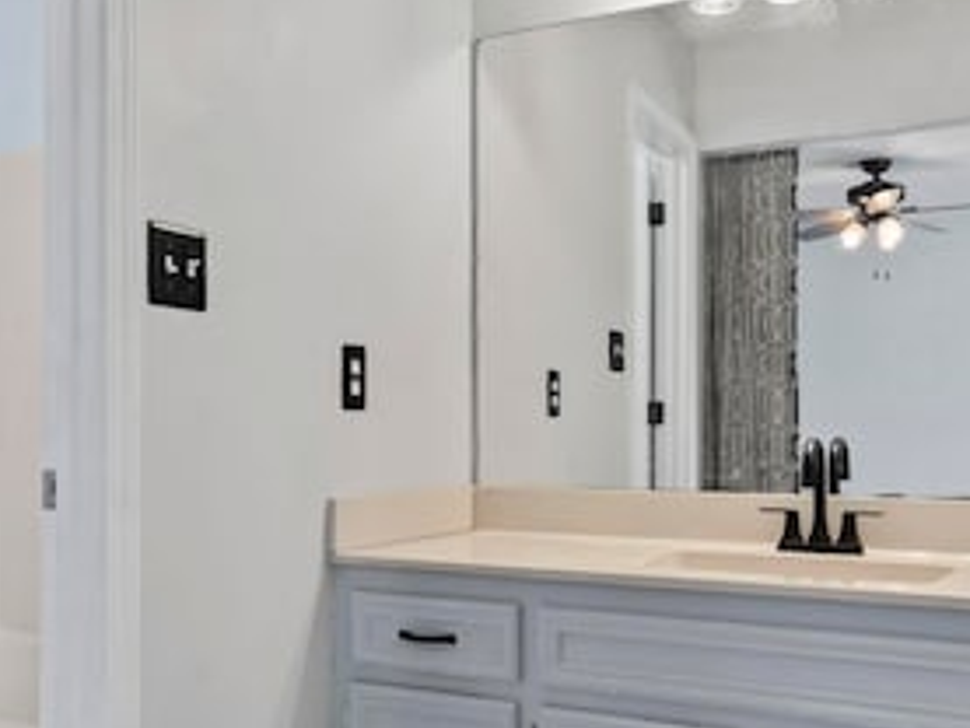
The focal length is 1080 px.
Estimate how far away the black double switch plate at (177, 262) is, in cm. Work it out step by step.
Edges: (178, 227), (178, 311)
Actual span ≈ 13.0 cm
Apparent span = 311 − 227 = 84 px
Depth = focal length × actual span / apparent span = 1080 × 13.0 / 84 = 167.1 cm
